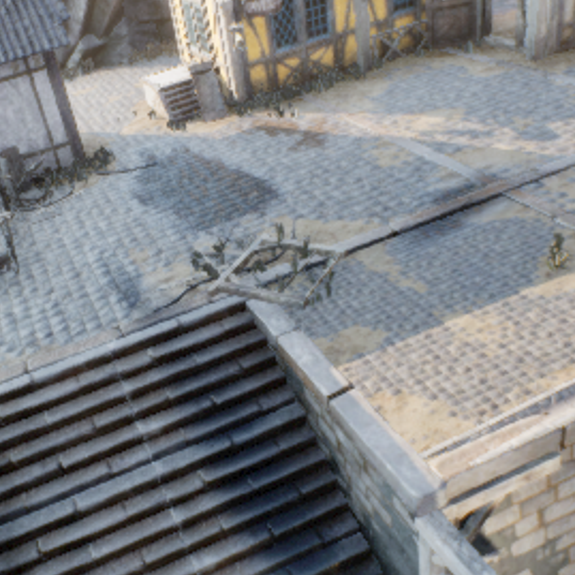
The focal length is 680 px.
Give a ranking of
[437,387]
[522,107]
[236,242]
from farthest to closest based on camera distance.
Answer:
[522,107] > [236,242] > [437,387]

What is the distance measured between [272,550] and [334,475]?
50.6 inches

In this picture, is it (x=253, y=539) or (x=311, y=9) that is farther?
(x=311, y=9)

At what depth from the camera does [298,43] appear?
17.1 m

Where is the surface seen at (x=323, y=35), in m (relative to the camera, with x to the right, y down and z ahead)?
(0.80, -6.32, 17.36)

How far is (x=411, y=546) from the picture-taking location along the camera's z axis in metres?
7.89

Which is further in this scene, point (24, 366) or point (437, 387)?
point (24, 366)

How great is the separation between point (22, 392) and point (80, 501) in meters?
1.72

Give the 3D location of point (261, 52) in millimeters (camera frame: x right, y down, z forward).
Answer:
(-710, -5778, 16770)

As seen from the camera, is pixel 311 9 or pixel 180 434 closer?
pixel 180 434

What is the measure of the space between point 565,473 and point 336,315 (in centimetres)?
326

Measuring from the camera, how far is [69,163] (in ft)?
50.6

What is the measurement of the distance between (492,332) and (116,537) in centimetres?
546

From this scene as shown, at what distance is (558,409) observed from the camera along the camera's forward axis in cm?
795

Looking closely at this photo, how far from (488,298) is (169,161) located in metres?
8.08

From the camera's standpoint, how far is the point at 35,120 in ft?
47.9

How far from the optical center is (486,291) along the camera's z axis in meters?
9.87

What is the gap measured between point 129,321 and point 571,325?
5852mm

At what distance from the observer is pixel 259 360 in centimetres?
995

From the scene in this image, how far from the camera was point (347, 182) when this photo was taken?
42.8ft

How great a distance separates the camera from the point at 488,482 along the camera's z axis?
763cm

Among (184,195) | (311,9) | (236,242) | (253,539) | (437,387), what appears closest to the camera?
(437,387)

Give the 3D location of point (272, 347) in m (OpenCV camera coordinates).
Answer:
(-0.28, 0.86, 10.03)
